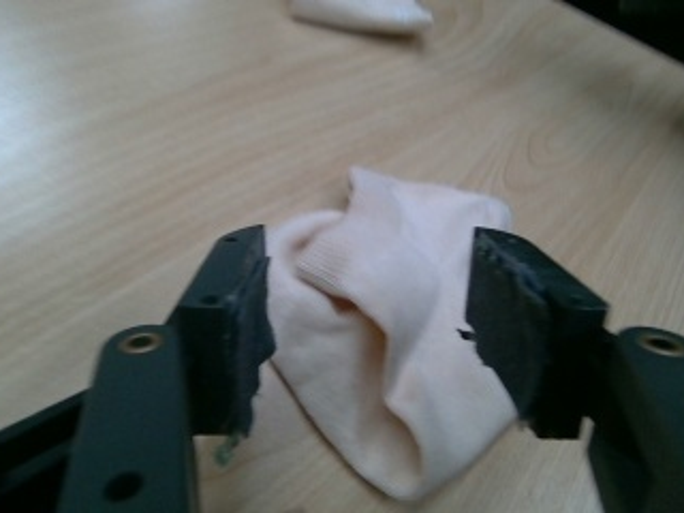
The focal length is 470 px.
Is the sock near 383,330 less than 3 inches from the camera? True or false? false
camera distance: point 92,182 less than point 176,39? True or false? true
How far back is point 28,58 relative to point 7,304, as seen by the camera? approx. 2.5 inches
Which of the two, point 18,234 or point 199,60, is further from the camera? point 199,60
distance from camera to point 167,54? approx. 8.3 inches
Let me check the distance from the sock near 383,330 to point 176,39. approx. 7.3 inches
